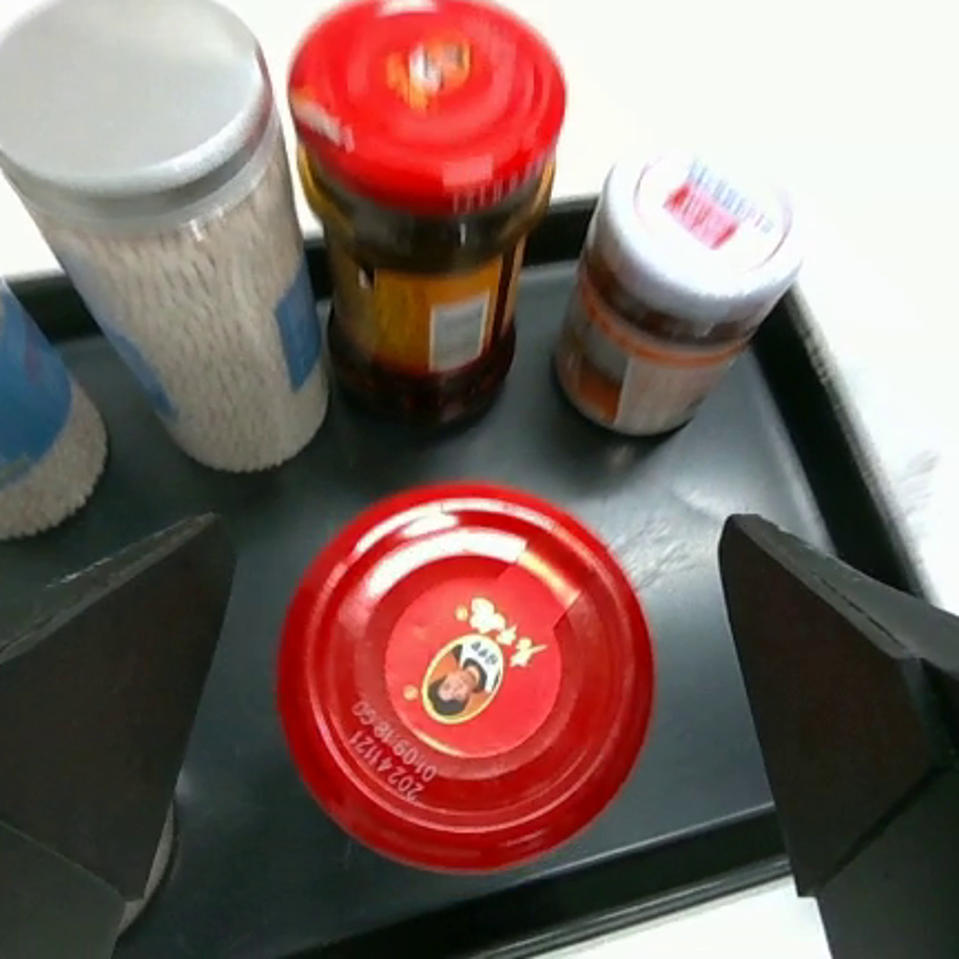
- From where this photo was taken, how far away is the black tray located at (266, 882) in centimeters? Format: JSON
- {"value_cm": 25.0}
- How wide is the round red-lidded jar located at (463, 683) from the gripper's point of view in centimeters? Format: JSON
- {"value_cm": 6.4}
- How far does the camera sit from the silvery-lidded jar located at (129, 118) in centimeters? Format: JSON
- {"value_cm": 17.1}
